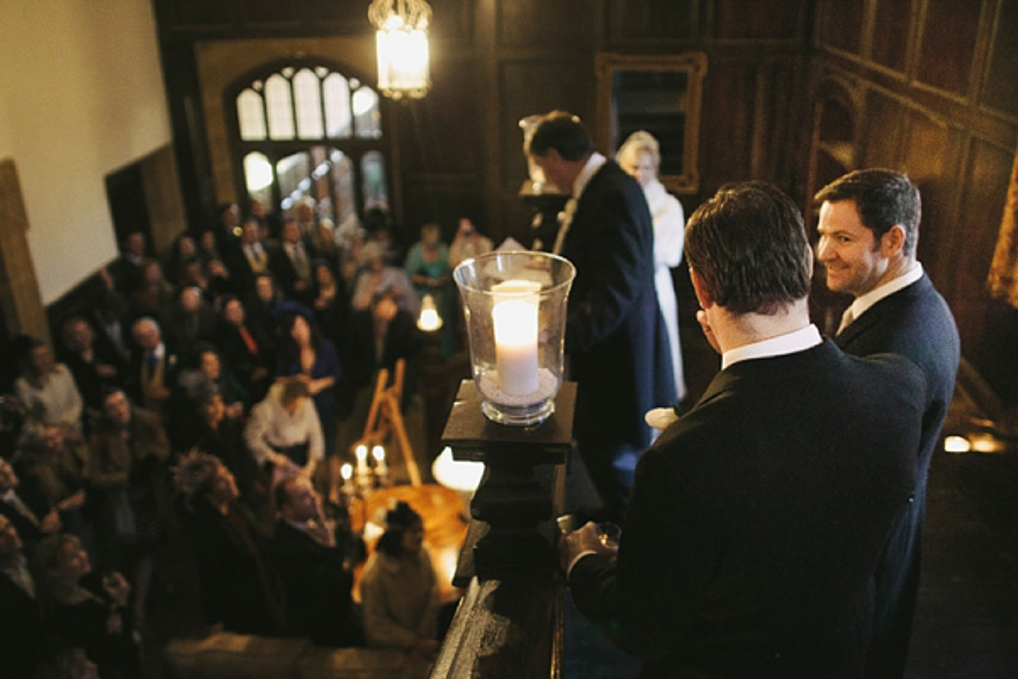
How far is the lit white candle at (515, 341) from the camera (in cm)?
149.5
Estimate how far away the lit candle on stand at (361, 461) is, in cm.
514.5
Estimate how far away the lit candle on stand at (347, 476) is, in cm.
491.4
